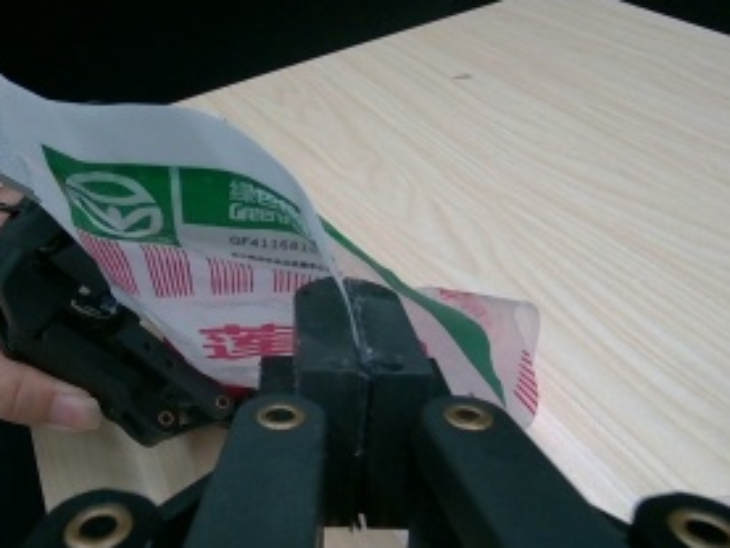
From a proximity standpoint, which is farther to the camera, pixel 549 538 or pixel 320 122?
pixel 320 122

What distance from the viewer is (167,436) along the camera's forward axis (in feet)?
0.648

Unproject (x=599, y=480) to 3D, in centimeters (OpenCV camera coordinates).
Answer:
(9.1, 8.2, 23.6)

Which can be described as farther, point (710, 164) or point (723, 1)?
point (723, 1)

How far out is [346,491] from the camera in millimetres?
81

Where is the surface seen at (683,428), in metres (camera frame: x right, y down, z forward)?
(0.131, 0.064, 0.254)

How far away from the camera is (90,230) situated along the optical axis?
12.0 cm

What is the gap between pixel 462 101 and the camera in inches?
18.06

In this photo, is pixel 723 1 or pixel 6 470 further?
pixel 723 1

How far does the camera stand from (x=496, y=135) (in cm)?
42.2

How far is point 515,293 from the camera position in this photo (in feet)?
1.015

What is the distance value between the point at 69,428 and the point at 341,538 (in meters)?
0.110

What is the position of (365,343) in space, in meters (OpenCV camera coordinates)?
(0.000, 0.011, 0.087)

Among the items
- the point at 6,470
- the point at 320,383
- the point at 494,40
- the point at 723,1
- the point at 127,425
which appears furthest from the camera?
the point at 723,1

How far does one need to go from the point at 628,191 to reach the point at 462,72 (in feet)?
0.617

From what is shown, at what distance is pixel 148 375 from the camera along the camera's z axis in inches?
7.54

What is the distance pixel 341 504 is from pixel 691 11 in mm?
1642

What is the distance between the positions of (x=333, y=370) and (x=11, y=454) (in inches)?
13.53

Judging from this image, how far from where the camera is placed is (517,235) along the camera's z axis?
13.51 inches

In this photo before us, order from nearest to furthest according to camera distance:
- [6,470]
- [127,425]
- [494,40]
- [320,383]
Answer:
[320,383]
[127,425]
[6,470]
[494,40]

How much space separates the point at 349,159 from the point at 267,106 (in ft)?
0.353

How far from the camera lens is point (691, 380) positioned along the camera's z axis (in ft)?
0.888

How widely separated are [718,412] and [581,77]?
0.310 meters
